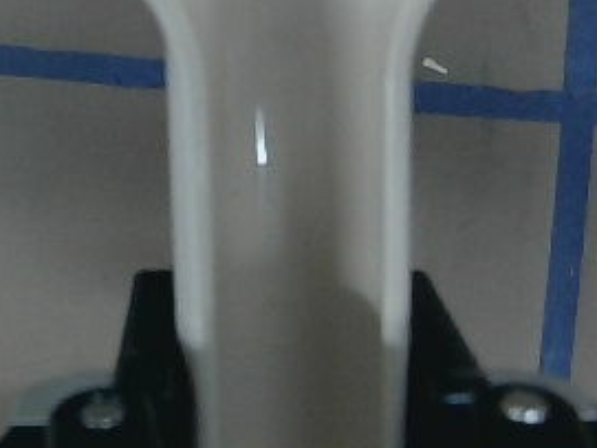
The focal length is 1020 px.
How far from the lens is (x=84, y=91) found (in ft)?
1.101

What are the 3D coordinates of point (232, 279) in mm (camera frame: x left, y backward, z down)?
(9, -145, 8)

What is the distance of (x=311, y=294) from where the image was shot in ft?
0.485

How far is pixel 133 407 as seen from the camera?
0.110 m

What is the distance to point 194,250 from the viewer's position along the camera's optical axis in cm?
13.8

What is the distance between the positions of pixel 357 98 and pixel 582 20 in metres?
0.211

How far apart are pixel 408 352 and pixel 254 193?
3.0 cm

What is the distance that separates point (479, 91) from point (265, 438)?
0.686ft

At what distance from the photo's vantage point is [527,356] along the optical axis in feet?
1.116

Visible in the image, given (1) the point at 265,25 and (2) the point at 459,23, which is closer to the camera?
(1) the point at 265,25

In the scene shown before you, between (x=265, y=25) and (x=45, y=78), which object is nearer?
(x=265, y=25)

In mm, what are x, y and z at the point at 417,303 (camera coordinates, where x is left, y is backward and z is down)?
(-16, -145, 11)

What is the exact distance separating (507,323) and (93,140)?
0.147 metres

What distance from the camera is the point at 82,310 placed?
0.341 m

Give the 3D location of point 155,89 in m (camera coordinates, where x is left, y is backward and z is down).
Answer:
(0.048, -0.334, -0.045)

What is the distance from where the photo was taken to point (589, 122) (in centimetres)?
33.4

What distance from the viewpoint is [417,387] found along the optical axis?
13.2 centimetres

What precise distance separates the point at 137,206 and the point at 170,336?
20.7 centimetres

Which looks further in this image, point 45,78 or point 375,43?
point 45,78

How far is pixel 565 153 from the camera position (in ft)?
1.099

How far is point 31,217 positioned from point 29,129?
3.0 centimetres
